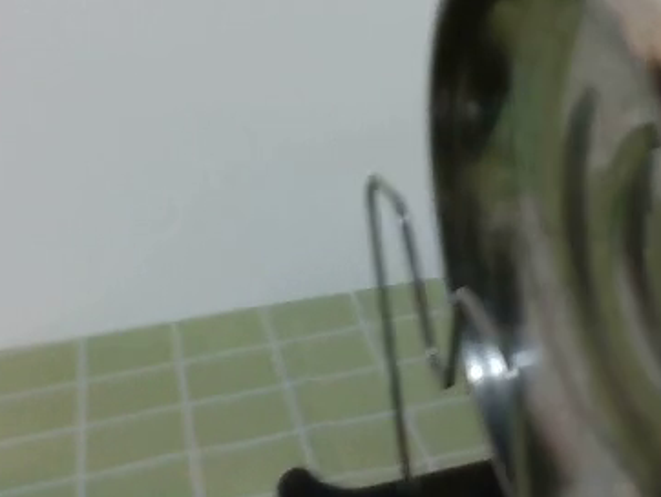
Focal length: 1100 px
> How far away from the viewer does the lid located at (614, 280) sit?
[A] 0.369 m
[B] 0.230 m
[A] 0.369 m
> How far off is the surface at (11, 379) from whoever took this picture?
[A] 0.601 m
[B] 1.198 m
[A] 0.601 m
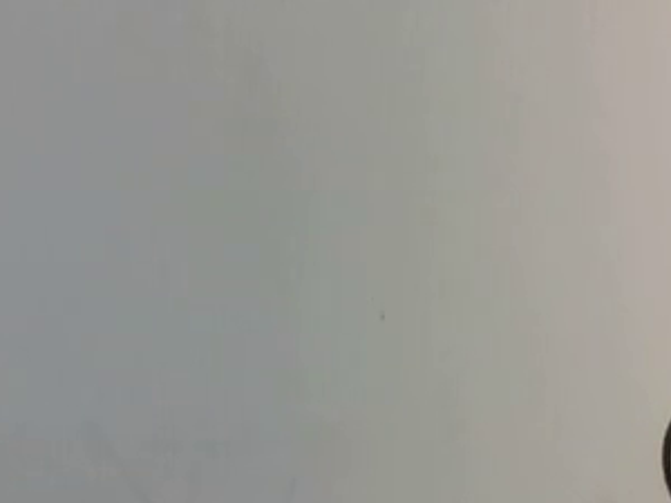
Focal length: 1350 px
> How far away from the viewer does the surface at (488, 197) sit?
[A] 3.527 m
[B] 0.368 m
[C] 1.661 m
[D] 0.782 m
[D] 0.782 m
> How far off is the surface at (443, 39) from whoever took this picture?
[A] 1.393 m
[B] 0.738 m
[B] 0.738 m
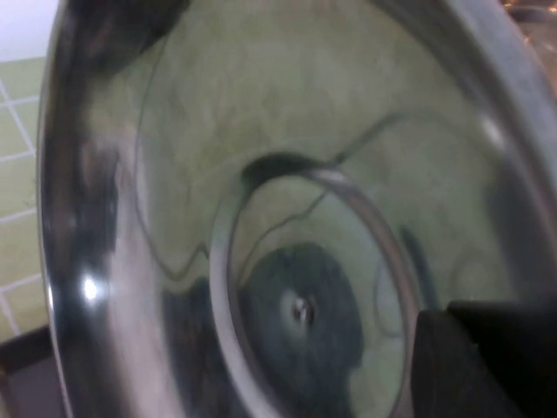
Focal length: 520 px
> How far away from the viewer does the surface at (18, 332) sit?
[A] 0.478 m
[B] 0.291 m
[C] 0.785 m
[B] 0.291 m
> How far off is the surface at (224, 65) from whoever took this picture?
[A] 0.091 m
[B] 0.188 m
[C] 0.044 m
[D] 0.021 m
[B] 0.188 m
